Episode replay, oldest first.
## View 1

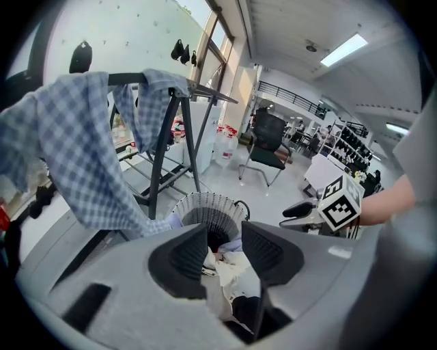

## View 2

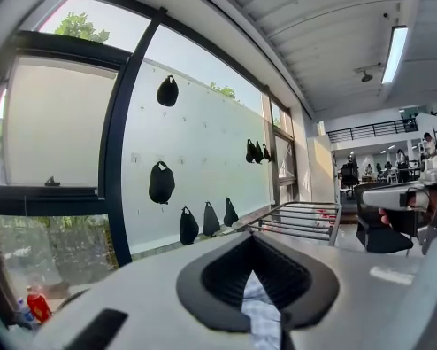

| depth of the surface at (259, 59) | 1.23 meters |
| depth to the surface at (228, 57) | 1.24 meters |
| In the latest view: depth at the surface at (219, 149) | 1.17 meters |
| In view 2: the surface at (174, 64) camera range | 0.89 meters |
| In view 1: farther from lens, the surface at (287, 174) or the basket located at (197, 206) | the surface at (287, 174) |
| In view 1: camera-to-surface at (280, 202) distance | 1.29 meters |
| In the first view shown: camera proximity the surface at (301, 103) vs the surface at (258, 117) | the surface at (258, 117) |
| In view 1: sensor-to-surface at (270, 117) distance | 1.32 meters |
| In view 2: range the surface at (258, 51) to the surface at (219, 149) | 1.24 meters |
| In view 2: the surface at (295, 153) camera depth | 2.25 meters |
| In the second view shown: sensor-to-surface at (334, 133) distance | 5.53 meters |
